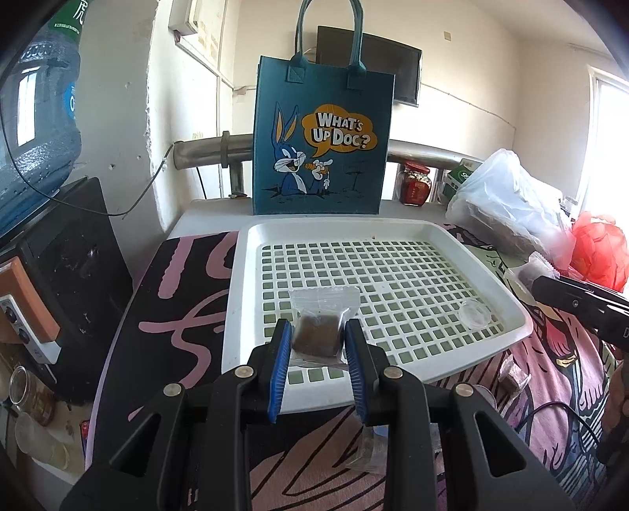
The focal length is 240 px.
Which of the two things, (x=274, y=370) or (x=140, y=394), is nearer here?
(x=274, y=370)

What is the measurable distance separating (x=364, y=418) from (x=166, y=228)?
0.454m

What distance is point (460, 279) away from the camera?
0.949ft

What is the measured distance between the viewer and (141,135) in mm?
275

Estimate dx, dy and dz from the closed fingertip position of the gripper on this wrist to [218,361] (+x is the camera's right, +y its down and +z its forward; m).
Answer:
(-0.083, 0.049, 0.053)

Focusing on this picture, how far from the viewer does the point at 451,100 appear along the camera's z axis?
4.515ft

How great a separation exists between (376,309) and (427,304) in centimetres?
6.3

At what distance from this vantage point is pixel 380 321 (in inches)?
8.80

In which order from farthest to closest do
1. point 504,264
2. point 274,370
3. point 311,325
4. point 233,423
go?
point 504,264 → point 311,325 → point 274,370 → point 233,423

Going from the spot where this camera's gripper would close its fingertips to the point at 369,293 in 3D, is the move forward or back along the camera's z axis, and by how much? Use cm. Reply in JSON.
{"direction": "forward", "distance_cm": 12.8}

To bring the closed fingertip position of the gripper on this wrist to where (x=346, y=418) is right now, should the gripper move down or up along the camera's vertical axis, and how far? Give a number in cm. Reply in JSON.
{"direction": "down", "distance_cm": 8.1}

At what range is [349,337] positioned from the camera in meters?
0.105

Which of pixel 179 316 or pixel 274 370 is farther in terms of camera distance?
pixel 179 316

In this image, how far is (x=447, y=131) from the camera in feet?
5.001

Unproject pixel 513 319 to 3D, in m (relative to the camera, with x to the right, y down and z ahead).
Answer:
(0.234, 0.066, 0.210)

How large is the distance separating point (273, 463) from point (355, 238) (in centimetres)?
30.2

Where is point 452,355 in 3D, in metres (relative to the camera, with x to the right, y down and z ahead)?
(0.107, 0.072, 0.159)

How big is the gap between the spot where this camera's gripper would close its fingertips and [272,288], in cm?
13.0

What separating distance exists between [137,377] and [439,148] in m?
0.773

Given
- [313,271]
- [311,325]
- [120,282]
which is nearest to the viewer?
[311,325]

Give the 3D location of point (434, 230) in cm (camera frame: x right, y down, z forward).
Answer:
(19.8, -5.6, 36.7)

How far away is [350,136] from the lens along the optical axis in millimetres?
407

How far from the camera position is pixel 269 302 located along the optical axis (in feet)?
0.769

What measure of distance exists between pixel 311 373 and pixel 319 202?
1.147ft

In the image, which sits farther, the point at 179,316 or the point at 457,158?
the point at 457,158

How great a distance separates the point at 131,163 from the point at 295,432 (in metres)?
0.444

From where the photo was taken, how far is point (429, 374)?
147 mm
